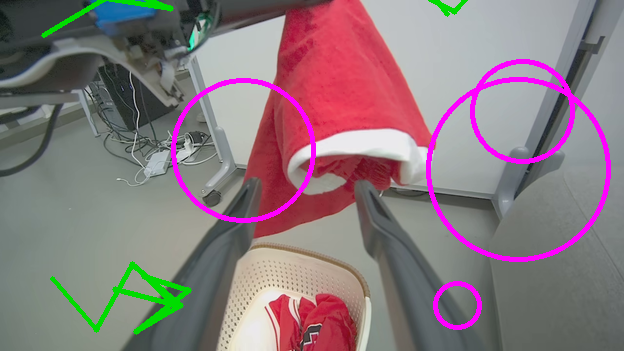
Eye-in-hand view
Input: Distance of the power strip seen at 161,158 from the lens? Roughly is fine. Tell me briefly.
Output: About 121 cm from the camera.
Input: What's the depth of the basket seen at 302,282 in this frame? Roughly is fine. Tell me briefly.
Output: 54 cm or so.
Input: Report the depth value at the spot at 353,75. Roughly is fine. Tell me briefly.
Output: 11 cm or so.
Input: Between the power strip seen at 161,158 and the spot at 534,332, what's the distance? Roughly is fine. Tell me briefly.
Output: Close to 143 cm.
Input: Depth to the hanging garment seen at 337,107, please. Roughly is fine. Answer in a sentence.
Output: I'd say 11 cm.
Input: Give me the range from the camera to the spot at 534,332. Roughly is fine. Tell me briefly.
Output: Around 28 cm.
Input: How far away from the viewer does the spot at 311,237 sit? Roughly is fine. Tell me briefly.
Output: Approximately 72 cm.
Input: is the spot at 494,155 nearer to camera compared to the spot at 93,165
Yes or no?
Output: Yes
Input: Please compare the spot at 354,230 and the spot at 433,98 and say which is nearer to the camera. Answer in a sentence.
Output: I'd say the spot at 433,98.
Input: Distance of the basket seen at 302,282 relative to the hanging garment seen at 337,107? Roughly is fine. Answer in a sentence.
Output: The distance is about 52 cm.
